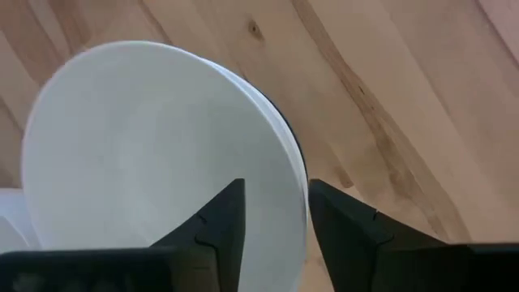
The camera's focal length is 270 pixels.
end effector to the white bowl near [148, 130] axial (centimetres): 3.9
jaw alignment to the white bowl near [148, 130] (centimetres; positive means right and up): (-6.9, +1.3)
